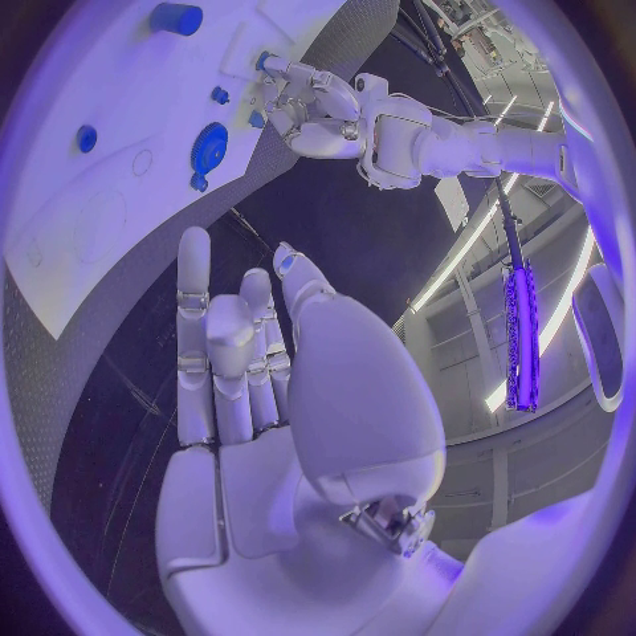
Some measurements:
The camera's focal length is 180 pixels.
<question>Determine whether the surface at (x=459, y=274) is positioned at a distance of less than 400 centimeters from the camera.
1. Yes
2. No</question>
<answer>1</answer>
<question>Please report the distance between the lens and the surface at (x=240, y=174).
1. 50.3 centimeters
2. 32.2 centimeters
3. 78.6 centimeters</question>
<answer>2</answer>
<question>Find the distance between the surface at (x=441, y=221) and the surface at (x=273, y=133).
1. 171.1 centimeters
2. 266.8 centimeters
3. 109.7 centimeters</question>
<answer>3</answer>
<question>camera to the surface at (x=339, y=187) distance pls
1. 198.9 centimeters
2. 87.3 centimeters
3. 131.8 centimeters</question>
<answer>2</answer>
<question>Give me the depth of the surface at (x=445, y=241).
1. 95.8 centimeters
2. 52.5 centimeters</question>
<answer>1</answer>
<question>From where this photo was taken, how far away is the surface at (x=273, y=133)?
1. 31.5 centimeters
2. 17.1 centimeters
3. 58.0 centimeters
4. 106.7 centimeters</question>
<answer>1</answer>
